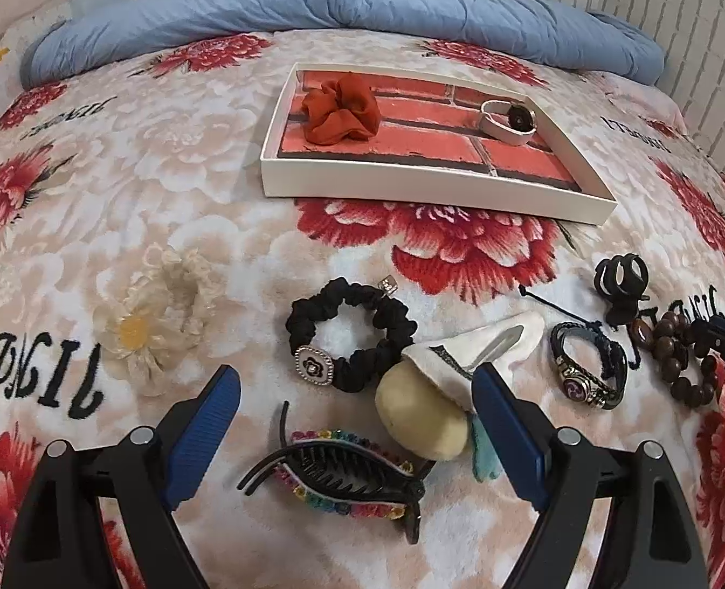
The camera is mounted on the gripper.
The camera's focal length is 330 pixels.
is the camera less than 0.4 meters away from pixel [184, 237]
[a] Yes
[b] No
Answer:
a
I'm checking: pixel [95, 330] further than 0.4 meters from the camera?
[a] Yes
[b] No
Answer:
b
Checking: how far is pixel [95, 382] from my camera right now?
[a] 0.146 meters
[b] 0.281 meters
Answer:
a
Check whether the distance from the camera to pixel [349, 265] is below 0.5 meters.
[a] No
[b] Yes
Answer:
b
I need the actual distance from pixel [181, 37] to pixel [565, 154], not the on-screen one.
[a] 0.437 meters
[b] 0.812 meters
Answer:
b
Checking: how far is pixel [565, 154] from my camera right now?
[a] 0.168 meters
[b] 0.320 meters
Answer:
b
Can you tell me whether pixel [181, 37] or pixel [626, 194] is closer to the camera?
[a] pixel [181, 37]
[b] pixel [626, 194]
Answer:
b
